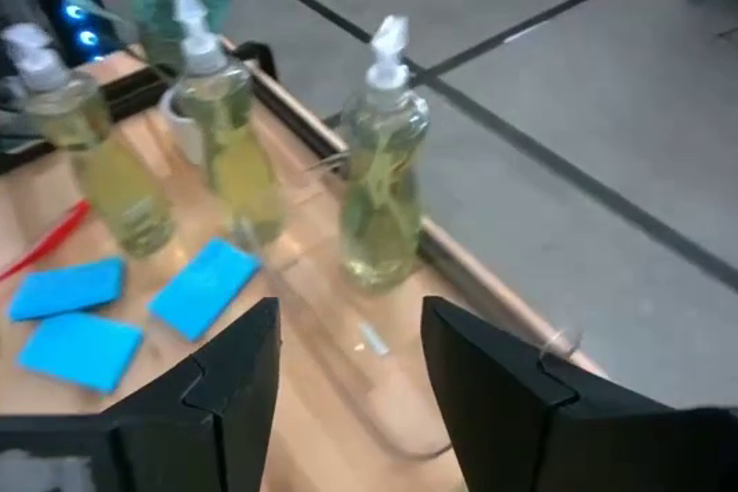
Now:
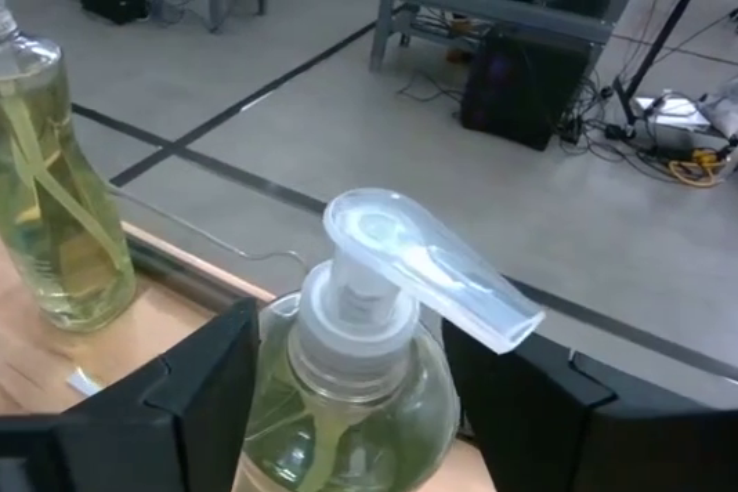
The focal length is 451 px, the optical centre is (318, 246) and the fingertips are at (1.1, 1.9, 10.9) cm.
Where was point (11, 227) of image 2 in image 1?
[351, 215]
